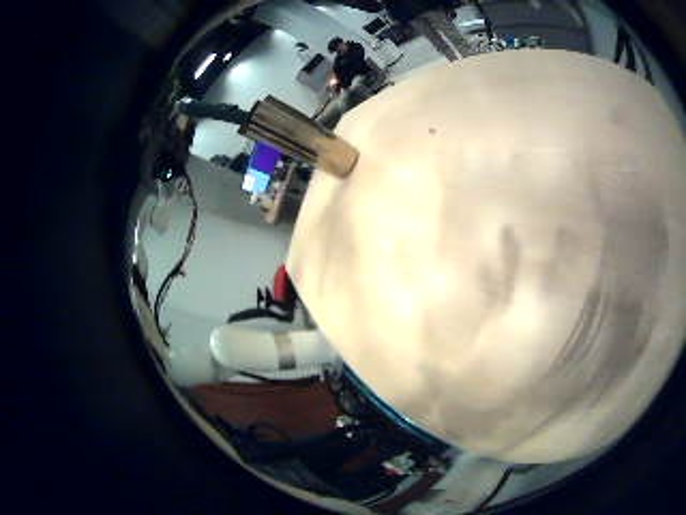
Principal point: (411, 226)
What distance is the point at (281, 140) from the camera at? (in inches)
11.1in
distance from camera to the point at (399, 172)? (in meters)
0.281m
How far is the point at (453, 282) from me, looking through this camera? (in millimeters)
171mm
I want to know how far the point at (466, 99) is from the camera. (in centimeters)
22.9cm
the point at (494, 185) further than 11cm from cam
yes
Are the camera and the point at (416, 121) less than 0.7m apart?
yes
